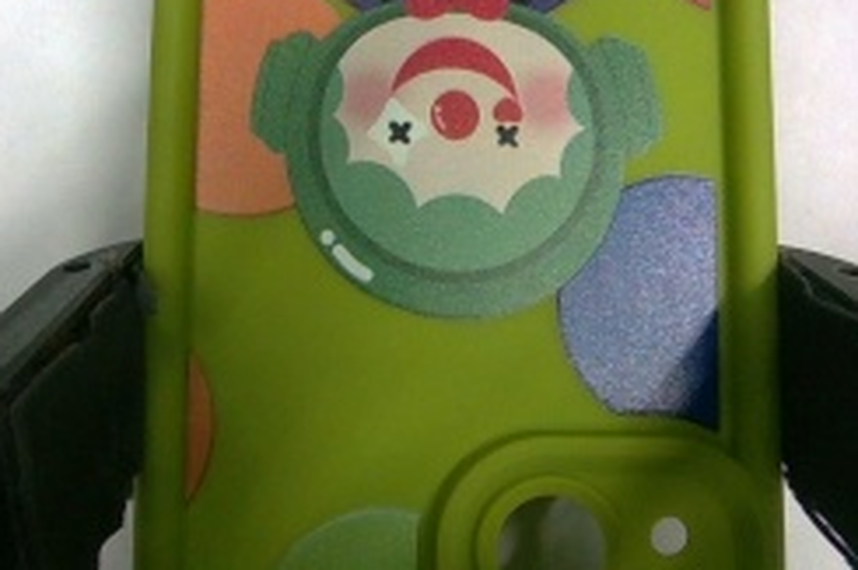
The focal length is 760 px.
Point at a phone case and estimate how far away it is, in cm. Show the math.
Position in the image: (460, 491)
Edge pixels: (148, 262), (772, 262)
Apparent span = 772 - 148 = 624 px
Physical span: about 6.9 cm
Distance = focal length * physical span / apparent span = 760 * 6.9 / 624 = 8.4 cm
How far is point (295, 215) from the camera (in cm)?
8.4
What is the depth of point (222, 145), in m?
0.085
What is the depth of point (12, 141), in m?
0.123
